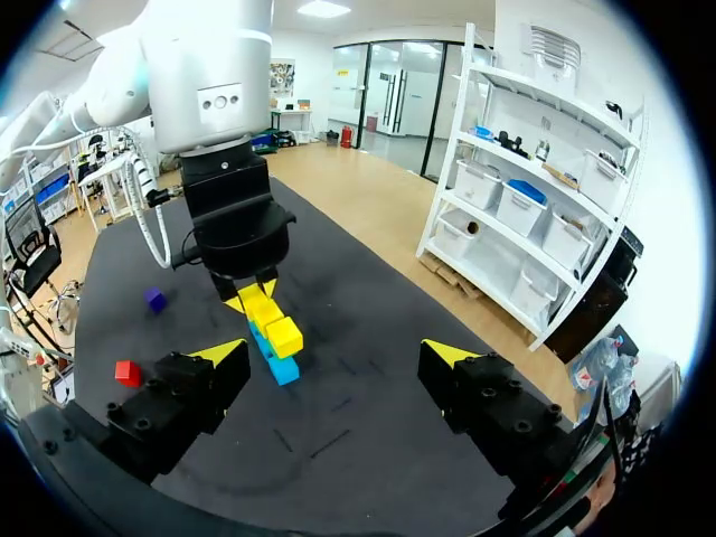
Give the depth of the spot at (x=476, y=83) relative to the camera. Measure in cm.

About 114.6 centimetres from the camera.

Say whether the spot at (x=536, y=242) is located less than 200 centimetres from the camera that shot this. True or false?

true

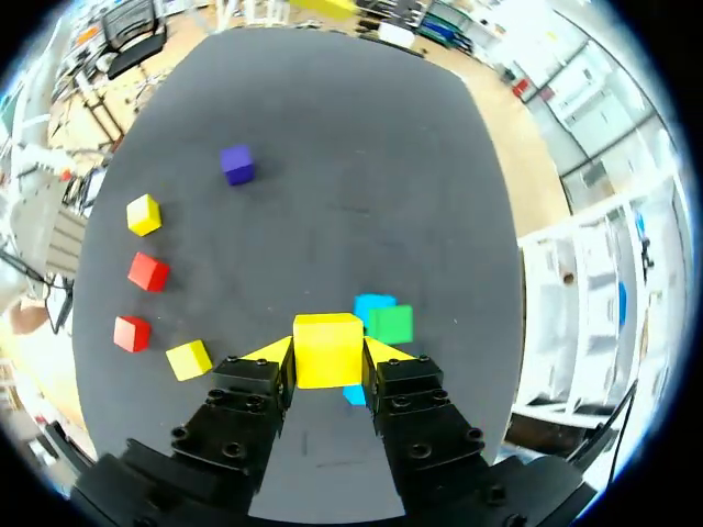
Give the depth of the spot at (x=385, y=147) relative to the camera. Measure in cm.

About 29.1 centimetres from the camera.

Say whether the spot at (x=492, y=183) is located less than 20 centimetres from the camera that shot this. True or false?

false

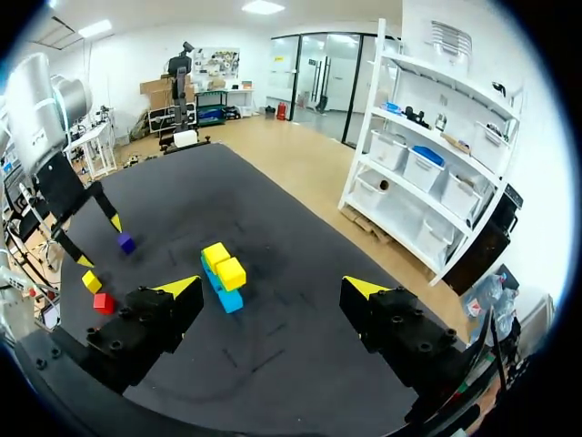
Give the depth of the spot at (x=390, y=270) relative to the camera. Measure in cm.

About 118.7 centimetres from the camera.

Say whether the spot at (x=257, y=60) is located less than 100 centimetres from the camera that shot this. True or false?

false

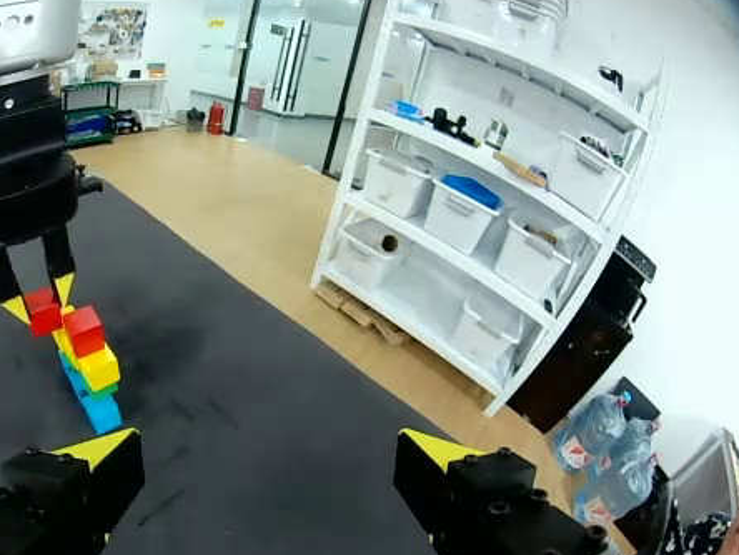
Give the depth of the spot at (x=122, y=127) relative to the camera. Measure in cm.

About 316.9 centimetres from the camera.

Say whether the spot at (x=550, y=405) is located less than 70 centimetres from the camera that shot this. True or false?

false

